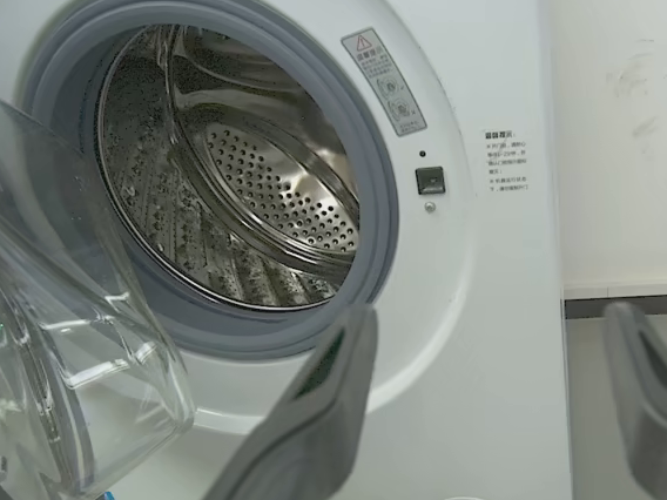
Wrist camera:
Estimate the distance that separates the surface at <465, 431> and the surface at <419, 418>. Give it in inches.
Roughly 1.8in in a straight line.
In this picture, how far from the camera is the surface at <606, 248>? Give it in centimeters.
The depth is 99.6cm.
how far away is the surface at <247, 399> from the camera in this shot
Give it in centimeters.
It's about 62.4cm away.
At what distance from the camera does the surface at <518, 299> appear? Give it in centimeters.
Maybe 46.3cm.
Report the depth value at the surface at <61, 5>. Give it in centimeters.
It's about 51.1cm away.
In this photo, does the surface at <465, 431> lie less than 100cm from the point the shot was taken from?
yes
